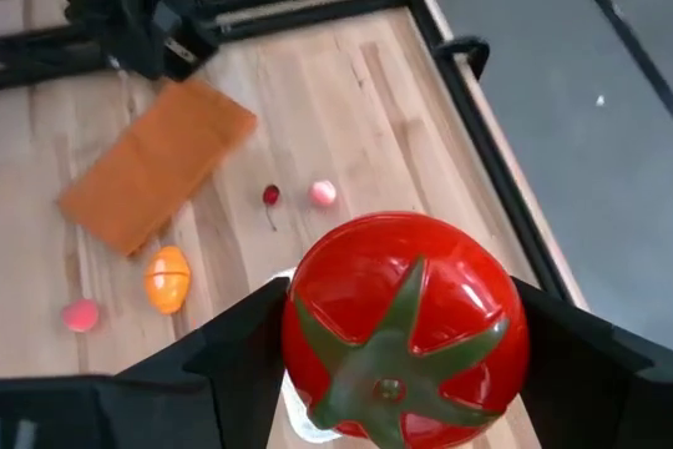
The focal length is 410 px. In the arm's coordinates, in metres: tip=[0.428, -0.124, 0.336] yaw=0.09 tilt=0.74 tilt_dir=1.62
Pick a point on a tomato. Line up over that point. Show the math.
Tomato: at (406, 347)
Spot straight below the gripper: (399, 294)
Offset right in the picture: about -0.002 m
Offset up in the picture: about -0.016 m
Picture right, in the arm's axes = (cos(yaw), sin(yaw)) = (cos(0.09), sin(0.09)) = (0.996, 0.090)
Picture up, in the arm's axes = (-sin(yaw), cos(yaw)) = (-0.090, 0.996)
Move = offset right * picture right + offset up * picture up = -0.002 * (0.996, 0.090) + (-0.016) * (-0.090, 0.996) = (-0.001, -0.016) m
Target = tip + move = (0.428, -0.124) + (-0.001, -0.016) = (0.427, -0.140) m
Distance to move = sqrt((-0.001)^2 + (-0.016)^2) = 0.016 m
Lined up before moving (within 0.02 m)? 0.016 < 0.02, so yes
